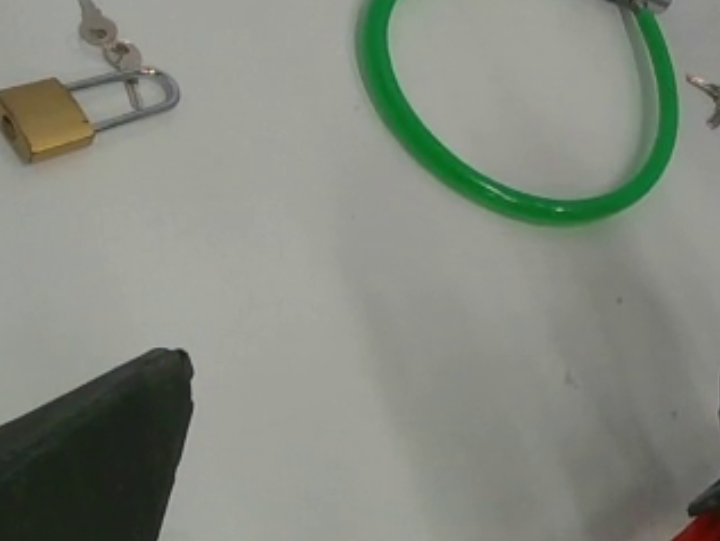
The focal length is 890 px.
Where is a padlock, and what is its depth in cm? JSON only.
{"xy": [42, 117], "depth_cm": 33.0}
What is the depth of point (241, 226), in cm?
36.4
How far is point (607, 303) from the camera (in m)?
0.444
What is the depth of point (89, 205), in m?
0.336
